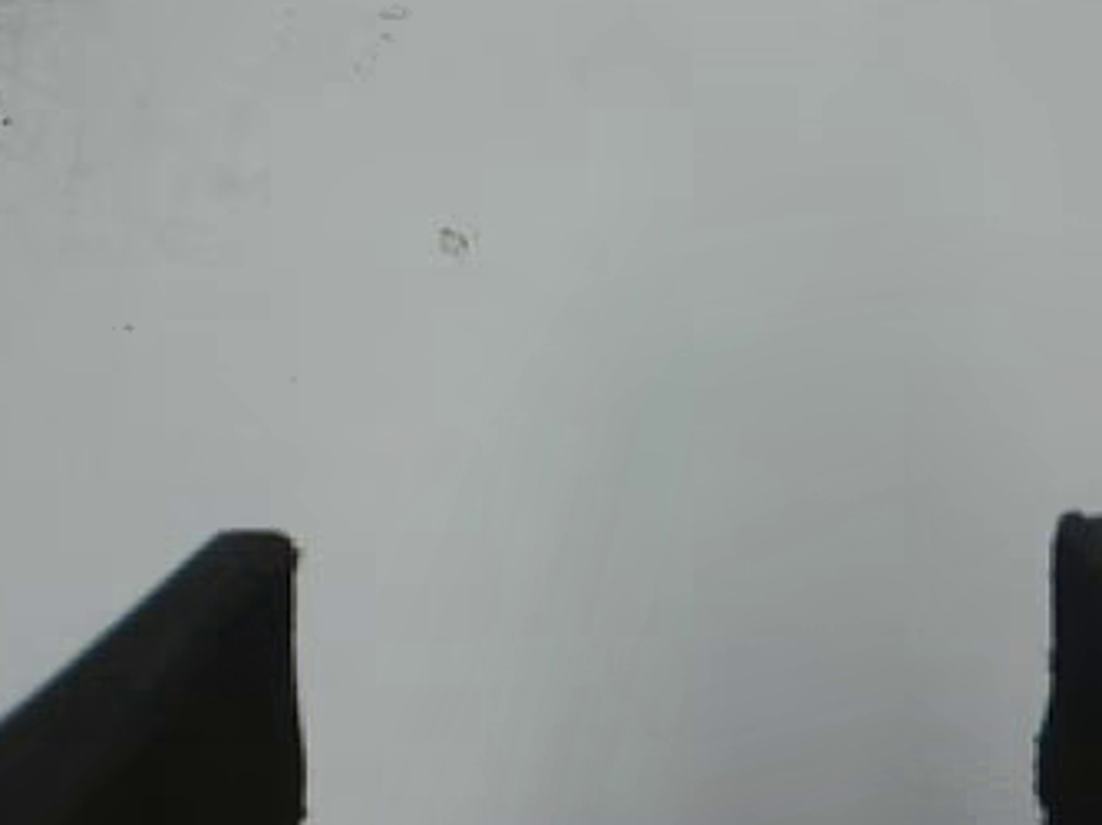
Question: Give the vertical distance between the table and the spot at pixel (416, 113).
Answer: 0 cm

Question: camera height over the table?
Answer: 32 cm

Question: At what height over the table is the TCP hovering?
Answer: 21 cm

